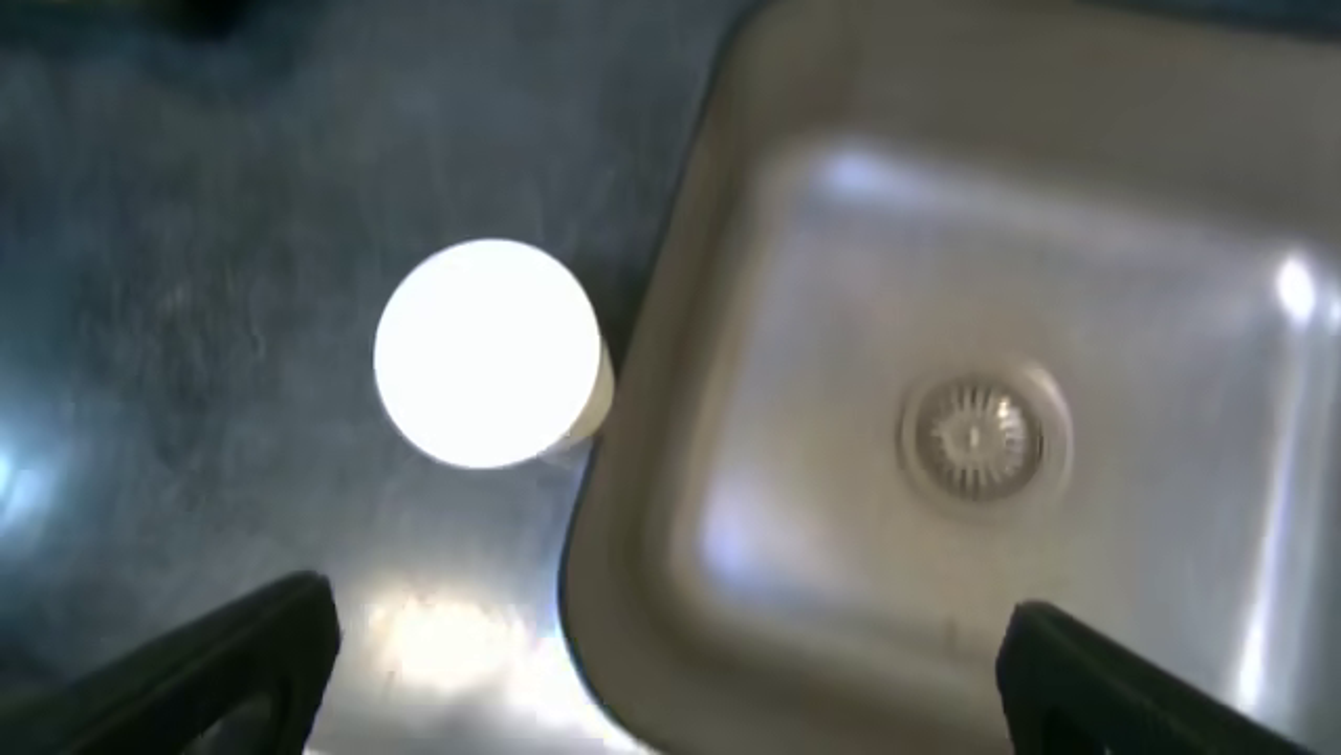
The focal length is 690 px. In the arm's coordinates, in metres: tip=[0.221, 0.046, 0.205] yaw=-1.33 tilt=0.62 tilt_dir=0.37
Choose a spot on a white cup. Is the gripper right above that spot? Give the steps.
White cup: pixel (489, 351)
Where the gripper would land: (712, 520)
Error right in the picture: about -0.068 m
Error up in the picture: about 0.057 m
Picture right, in the arm's axes = (cos(yaw), sin(yaw)) = (cos(-1.33), sin(-1.33)) = (0.238, -0.971)
Picture up, in the arm's axes = (-sin(yaw), cos(yaw)) = (0.971, 0.238)
Move = error right * picture right + error up * picture up = -0.068 * (0.238, -0.971) + 0.057 * (0.971, 0.238) = (0.039, 0.080) m
New position = tip + move = (0.221, 0.046) + (0.039, 0.080) = (0.260, 0.126) m
Length of the move = sqrt(0.039^2 + 0.080^2) = 0.089 m
Lined up (within 0.02 m)? 0.089 >= 0.02, so no
